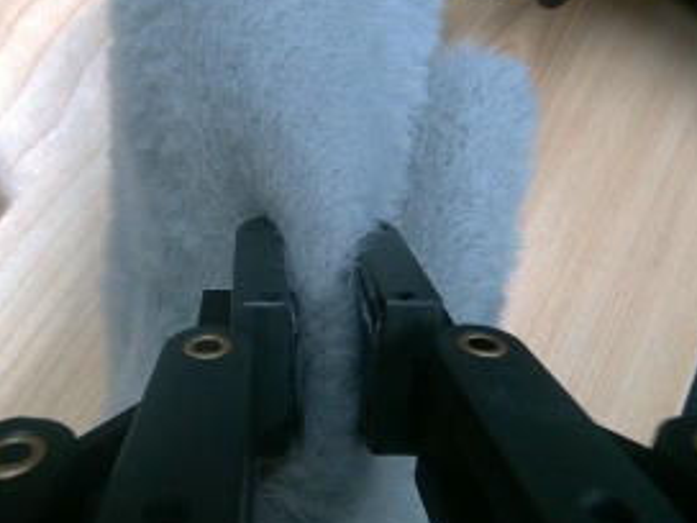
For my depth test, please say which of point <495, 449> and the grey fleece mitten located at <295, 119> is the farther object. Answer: The farther one is the grey fleece mitten located at <295, 119>.
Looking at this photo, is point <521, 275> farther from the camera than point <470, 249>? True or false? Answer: true
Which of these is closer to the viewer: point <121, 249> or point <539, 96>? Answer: Point <121, 249> is nearer the lens.
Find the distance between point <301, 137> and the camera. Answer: 10.5 centimetres.
